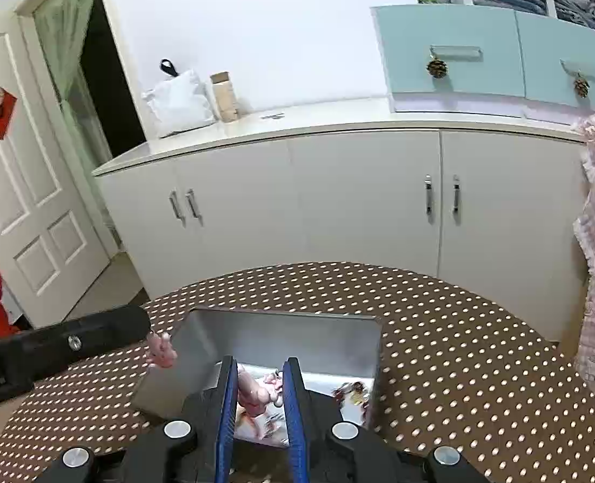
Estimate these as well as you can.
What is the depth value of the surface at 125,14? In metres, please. 1.125 meters from the camera.
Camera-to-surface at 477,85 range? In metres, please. The camera is 0.682 meters from the surface at 477,85.
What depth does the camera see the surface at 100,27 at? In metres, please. I'd say 1.419 meters.
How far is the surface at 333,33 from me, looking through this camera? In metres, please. Somewhere near 1.011 meters.
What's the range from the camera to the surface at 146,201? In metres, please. Close to 1.050 meters.
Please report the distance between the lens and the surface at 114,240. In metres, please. About 2.163 meters.
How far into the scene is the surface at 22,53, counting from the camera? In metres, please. Estimated at 1.291 meters.
